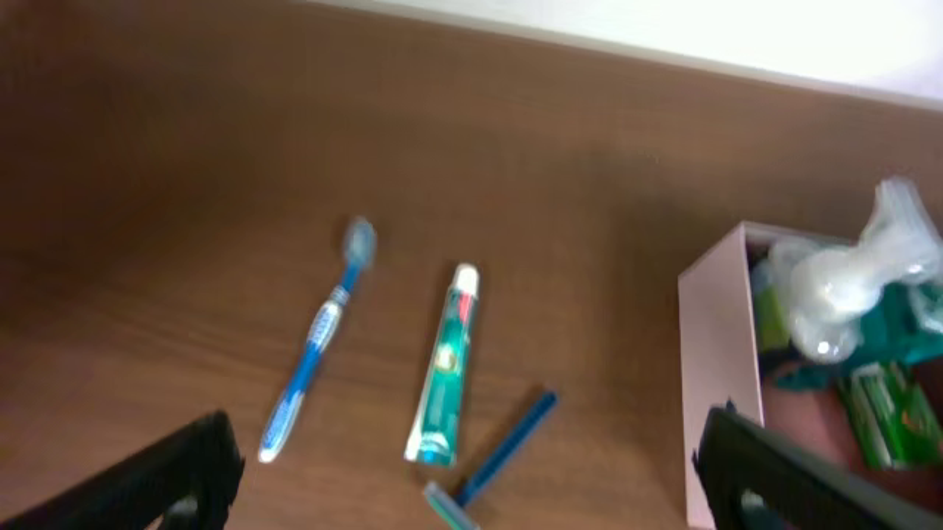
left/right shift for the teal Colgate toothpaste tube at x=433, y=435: left 3 cm
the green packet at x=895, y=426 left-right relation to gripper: right
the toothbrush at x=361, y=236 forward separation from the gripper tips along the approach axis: 28 cm
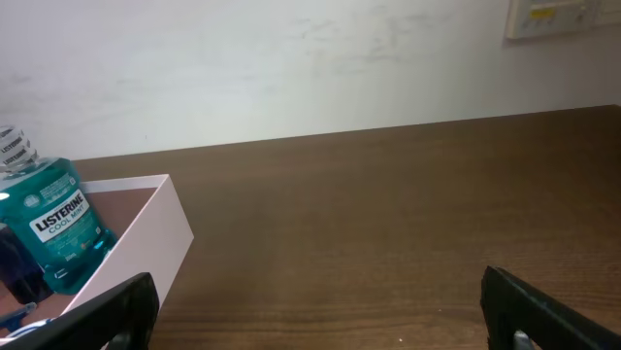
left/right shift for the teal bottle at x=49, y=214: left 25 cm
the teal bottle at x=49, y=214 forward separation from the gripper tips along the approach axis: 18 cm
